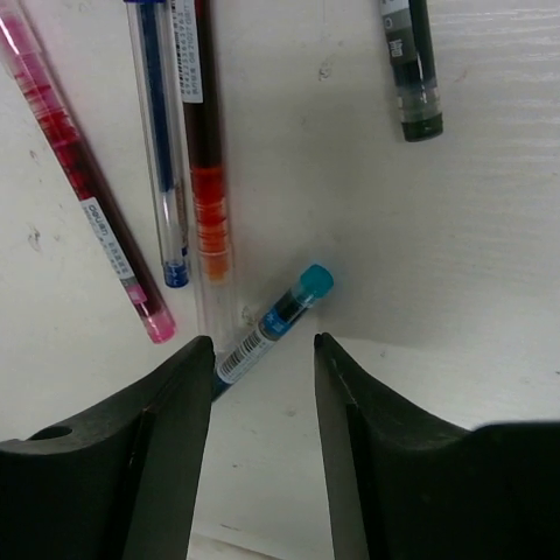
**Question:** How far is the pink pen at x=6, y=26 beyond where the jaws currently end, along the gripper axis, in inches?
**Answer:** Approximately 2.3 in

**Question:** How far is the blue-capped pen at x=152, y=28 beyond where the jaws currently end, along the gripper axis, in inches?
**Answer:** Approximately 1.8 in

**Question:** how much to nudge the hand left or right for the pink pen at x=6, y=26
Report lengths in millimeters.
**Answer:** 72 mm left

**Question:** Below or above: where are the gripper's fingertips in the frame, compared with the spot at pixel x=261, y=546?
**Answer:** Above

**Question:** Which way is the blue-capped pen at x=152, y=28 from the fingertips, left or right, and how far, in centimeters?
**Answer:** 2.8 cm left

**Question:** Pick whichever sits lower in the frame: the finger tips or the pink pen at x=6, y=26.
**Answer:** The finger tips

